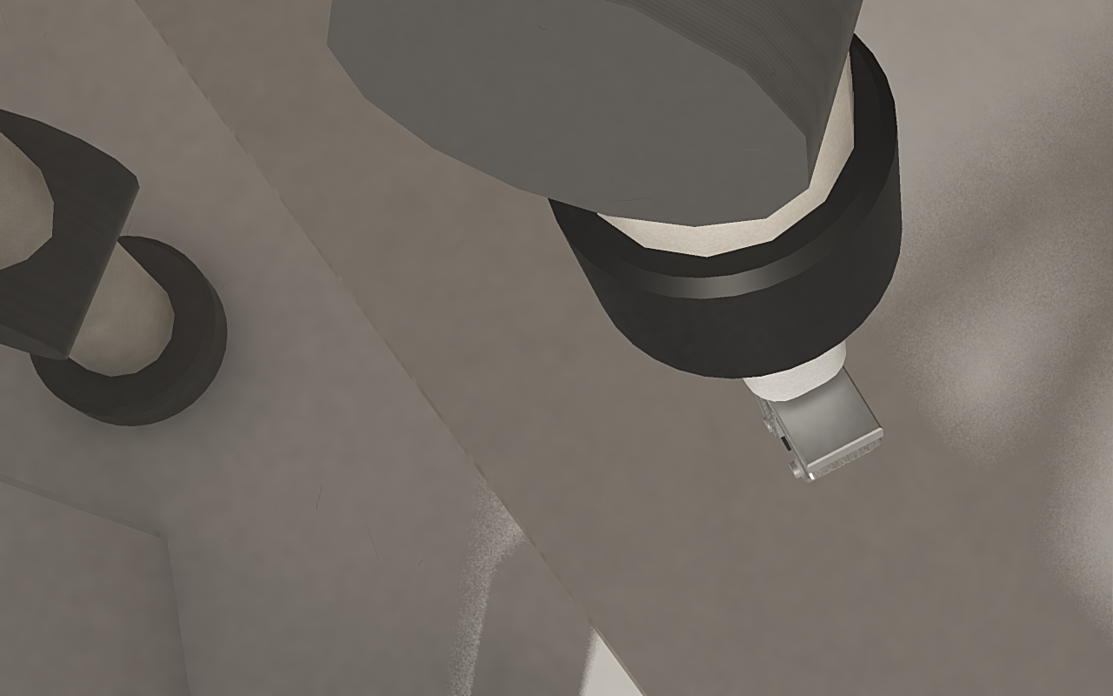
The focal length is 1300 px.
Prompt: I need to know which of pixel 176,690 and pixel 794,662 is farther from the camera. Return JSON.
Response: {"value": "pixel 794,662"}

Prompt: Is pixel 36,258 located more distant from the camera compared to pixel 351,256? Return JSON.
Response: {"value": false}

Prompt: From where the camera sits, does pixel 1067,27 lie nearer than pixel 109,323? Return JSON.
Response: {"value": false}

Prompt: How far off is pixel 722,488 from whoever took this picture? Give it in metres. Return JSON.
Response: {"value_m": 1.41}

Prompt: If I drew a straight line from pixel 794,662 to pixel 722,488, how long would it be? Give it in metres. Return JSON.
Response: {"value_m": 0.20}

